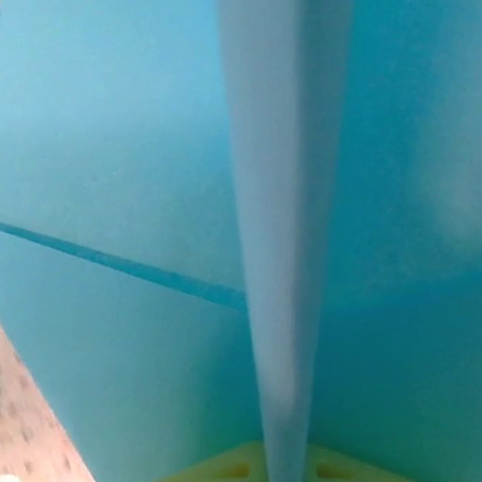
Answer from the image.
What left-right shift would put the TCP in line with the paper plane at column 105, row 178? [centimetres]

2.6 centimetres left, approximately.

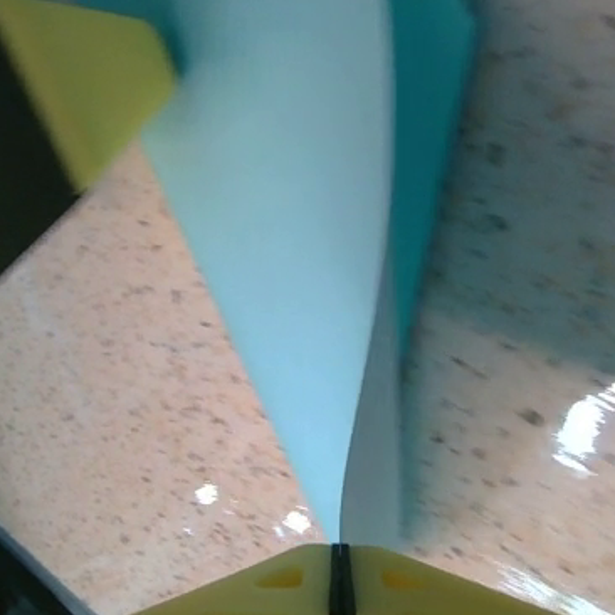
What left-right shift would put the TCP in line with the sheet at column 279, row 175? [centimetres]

1.3 centimetres left, approximately.

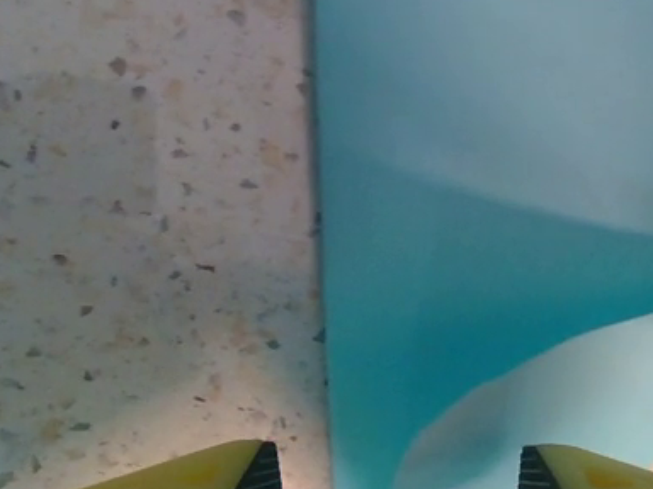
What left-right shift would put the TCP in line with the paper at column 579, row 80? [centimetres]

3.5 centimetres right, approximately.

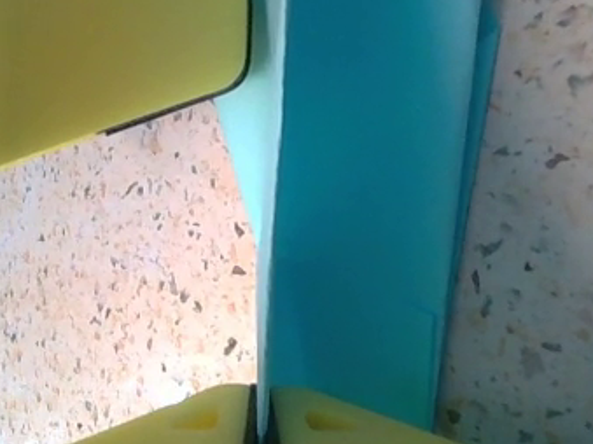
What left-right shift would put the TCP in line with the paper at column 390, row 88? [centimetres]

1.8 centimetres right, approximately.

